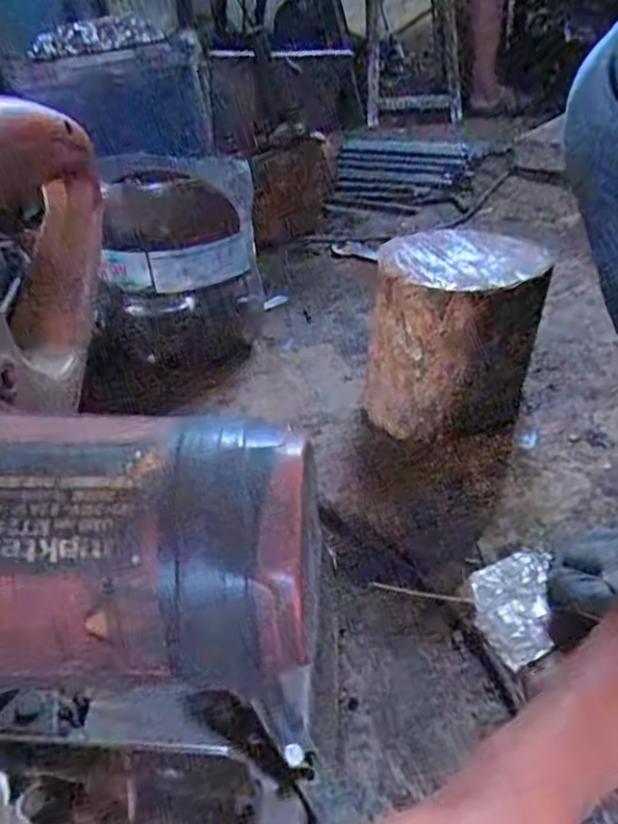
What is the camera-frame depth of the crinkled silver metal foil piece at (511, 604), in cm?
55.3
